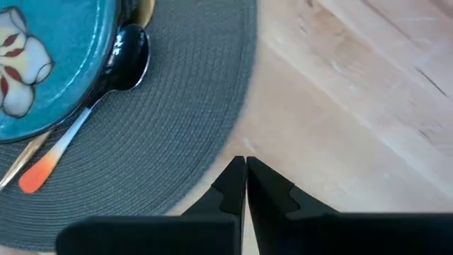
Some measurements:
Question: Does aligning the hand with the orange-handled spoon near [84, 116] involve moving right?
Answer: No

